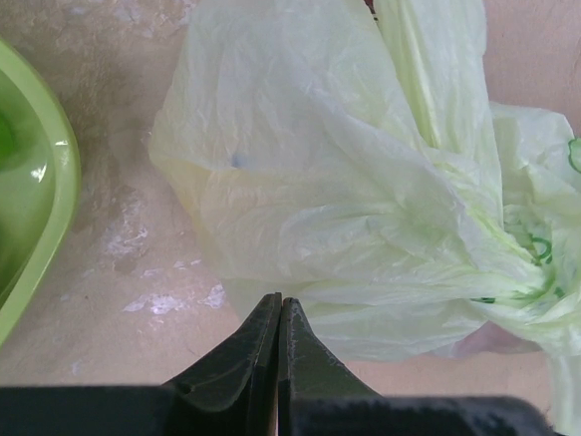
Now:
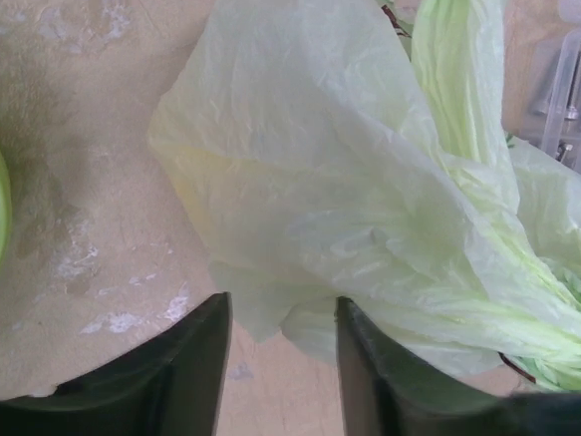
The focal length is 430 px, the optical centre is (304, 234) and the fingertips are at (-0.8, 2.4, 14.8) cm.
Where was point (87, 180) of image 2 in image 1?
[144, 162]
